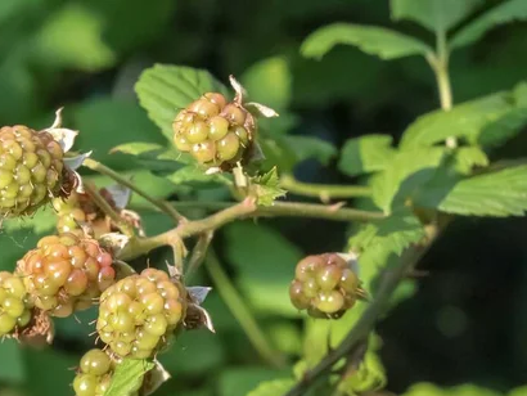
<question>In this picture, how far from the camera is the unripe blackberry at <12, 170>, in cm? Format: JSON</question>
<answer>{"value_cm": 21.2}</answer>
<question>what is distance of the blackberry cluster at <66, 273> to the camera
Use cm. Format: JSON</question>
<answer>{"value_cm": 21.0}</answer>
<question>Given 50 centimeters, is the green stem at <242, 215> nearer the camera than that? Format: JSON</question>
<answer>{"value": true}</answer>
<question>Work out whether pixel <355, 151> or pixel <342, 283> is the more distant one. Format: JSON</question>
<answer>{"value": "pixel <355, 151>"}</answer>
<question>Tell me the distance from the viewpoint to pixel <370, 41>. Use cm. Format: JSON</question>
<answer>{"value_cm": 31.2}</answer>
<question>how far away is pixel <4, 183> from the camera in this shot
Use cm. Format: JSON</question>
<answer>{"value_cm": 21.2}</answer>
